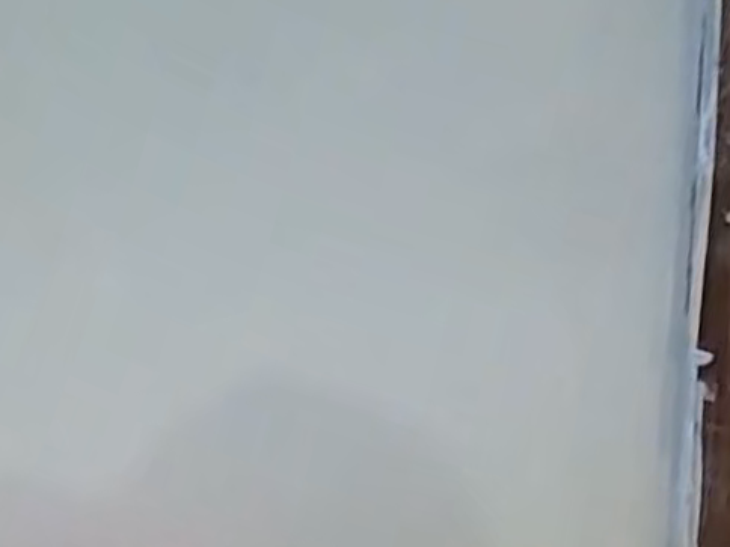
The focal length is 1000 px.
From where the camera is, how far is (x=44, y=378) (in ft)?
1.567

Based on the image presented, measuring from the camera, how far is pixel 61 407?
485mm

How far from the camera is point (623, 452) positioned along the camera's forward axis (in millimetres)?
584

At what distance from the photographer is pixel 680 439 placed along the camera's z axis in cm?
58.0

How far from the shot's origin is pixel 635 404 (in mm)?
578

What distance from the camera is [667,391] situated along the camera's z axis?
22.45 inches

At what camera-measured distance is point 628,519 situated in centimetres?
59.4

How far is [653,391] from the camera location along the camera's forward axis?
572 millimetres

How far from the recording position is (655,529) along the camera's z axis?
59.7 cm
